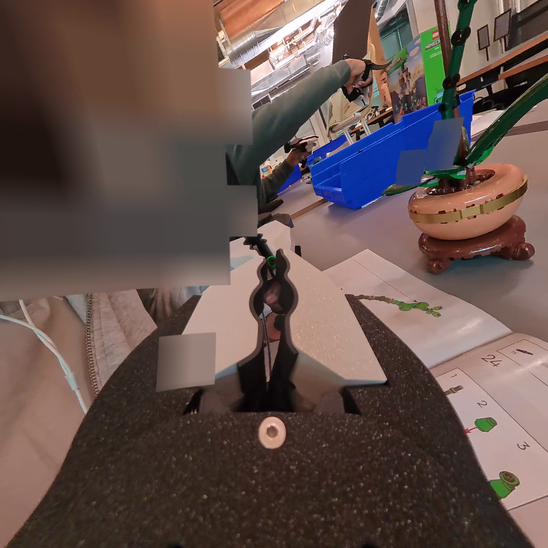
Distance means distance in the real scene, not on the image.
point-to-point distance pixel x=488, y=205–pixel x=375, y=195 = 336 mm
pixel x=250, y=241 camera distance = 211 mm
pixel x=488, y=205 depth beyond pixel x=531, y=386 = 52 mm
pixel x=375, y=195 camera distance = 486 mm
